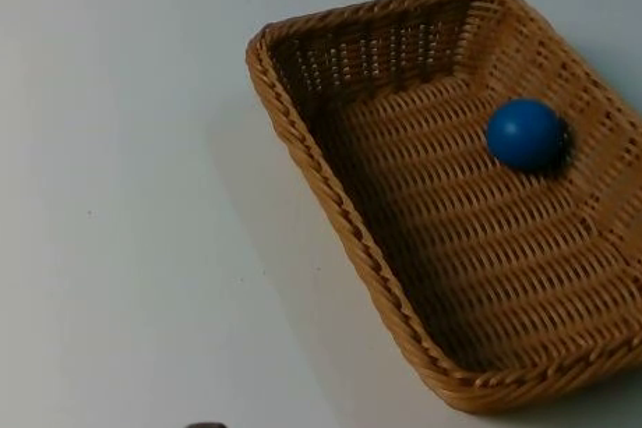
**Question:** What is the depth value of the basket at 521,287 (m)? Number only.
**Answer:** 0.487

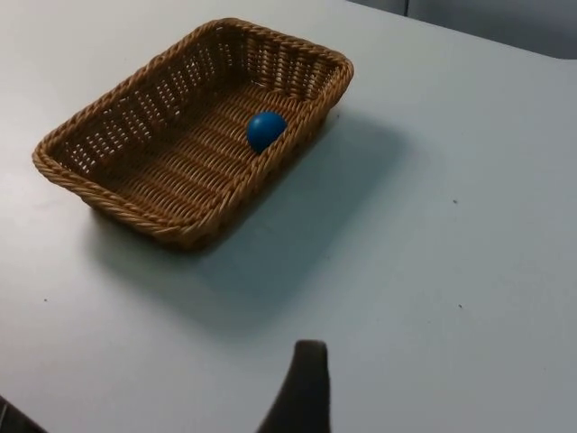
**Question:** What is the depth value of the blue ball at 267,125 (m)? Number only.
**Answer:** 0.548

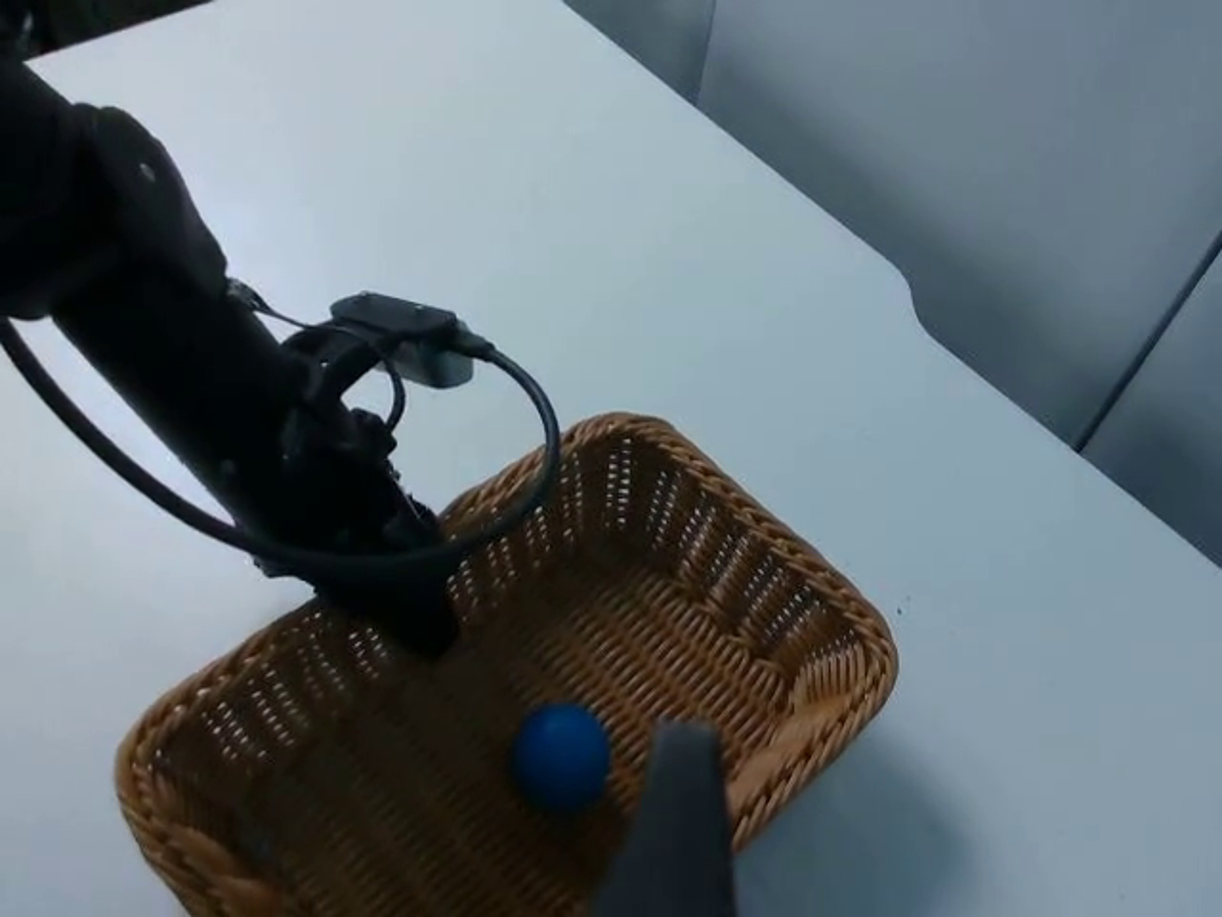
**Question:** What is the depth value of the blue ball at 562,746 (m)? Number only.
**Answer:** 0.494

